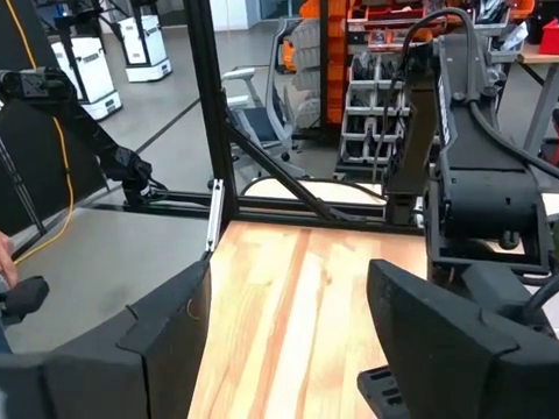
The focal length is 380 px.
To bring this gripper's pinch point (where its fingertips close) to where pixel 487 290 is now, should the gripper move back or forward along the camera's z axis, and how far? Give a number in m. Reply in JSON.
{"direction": "forward", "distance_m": 0.138}

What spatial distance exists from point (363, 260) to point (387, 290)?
0.65 metres

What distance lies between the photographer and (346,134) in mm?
2412

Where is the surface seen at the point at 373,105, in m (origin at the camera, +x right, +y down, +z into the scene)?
(0.543, -0.608, 2.251)

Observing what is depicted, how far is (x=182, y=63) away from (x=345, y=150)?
3.79 metres

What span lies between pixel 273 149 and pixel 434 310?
2.44 metres

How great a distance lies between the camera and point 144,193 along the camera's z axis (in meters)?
0.89

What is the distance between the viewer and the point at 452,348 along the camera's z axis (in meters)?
0.07

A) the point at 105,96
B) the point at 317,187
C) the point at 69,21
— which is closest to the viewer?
the point at 317,187

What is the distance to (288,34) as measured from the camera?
2.79 metres

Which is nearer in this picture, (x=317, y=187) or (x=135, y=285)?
(x=317, y=187)

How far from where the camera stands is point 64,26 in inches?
130.88

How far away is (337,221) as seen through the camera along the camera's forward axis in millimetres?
796

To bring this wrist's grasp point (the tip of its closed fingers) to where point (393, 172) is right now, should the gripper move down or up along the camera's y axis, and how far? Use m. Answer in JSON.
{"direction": "up", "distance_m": 0.084}

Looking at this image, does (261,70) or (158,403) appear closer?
(158,403)

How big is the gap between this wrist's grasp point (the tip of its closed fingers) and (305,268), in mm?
612

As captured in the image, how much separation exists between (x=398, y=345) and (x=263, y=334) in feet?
1.75

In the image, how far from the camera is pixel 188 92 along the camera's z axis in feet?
14.61

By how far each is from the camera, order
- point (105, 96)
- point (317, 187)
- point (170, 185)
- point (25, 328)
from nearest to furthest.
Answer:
point (317, 187) → point (25, 328) → point (170, 185) → point (105, 96)

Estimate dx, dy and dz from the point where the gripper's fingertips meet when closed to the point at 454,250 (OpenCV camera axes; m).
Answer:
(0.126, 0.011, 0.178)

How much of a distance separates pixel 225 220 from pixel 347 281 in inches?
12.09

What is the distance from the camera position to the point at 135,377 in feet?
0.18

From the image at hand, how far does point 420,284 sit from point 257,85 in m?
2.68

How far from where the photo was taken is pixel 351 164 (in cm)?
249.3

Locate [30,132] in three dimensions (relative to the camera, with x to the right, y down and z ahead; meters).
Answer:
(-1.436, -0.448, 2.076)

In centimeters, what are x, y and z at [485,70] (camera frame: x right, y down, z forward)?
(19.2, -13.1, 36.7)

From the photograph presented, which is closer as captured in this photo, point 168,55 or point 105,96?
point 105,96
